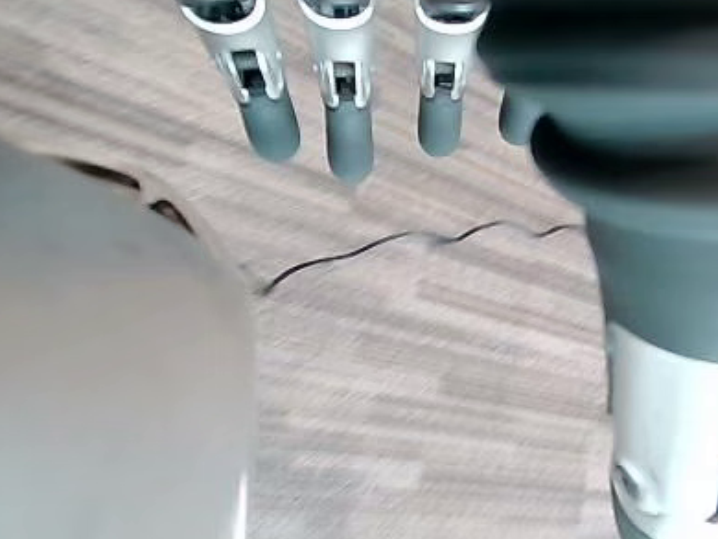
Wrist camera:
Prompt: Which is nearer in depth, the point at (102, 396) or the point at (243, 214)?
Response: Looks like the point at (102, 396).

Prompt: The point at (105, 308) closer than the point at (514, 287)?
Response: yes

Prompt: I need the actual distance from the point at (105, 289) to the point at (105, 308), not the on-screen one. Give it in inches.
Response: I'd say 0.2 in.

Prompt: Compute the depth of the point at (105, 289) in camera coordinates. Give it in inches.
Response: It's roughly 5.7 in from the lens.

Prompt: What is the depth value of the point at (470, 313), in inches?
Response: I'd say 30.3 in.

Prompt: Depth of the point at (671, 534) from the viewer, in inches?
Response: The camera is 4.9 in from the point at (671, 534).

